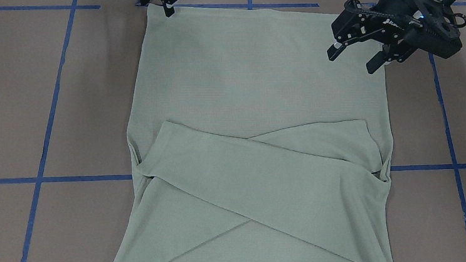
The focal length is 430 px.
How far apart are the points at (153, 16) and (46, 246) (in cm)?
50.9
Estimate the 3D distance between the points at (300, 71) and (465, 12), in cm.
42.9
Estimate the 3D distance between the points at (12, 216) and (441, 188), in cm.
80.1
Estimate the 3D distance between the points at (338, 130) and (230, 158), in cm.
21.9
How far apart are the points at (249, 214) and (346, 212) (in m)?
0.180
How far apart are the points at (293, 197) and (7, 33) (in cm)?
71.0
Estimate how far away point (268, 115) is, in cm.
87.9
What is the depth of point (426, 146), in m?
0.877
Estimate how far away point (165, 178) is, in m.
0.802
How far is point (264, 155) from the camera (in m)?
0.840
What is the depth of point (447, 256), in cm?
78.4
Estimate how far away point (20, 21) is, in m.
0.963
